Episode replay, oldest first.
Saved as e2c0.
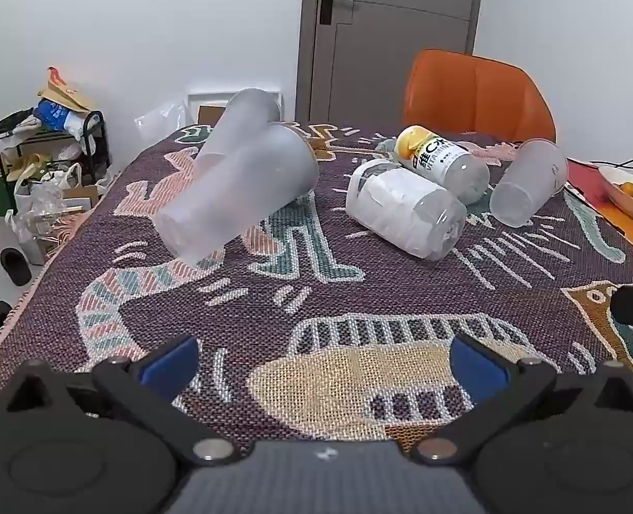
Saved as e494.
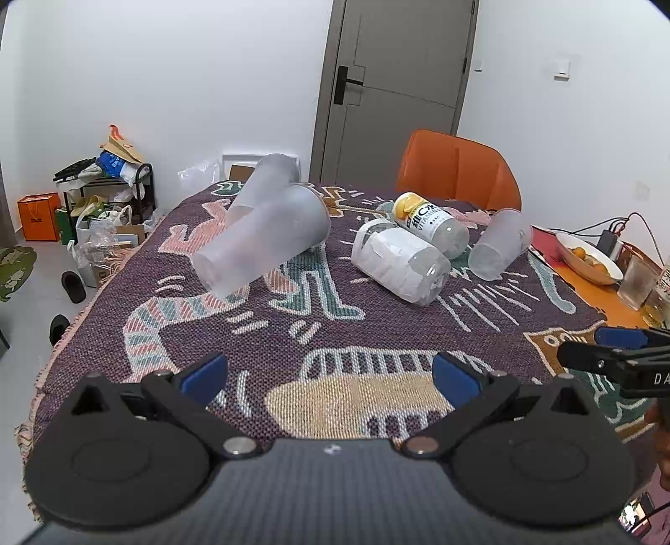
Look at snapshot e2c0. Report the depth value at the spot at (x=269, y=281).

30.4 cm

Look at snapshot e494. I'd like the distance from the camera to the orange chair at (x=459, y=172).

93.6 cm

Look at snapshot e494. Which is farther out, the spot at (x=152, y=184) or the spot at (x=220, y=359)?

The spot at (x=152, y=184)

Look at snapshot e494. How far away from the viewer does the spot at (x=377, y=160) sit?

178.5 cm

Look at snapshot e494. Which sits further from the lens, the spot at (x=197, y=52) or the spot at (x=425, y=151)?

The spot at (x=197, y=52)

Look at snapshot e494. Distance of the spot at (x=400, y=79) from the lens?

151.5 cm

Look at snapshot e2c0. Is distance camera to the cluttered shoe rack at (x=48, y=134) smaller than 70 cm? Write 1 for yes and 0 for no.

0

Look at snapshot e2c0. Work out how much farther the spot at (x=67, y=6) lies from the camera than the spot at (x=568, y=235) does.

85.4 cm

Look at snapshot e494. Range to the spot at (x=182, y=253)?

36.0 cm

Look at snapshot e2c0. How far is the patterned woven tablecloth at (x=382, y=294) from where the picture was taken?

30.4 cm

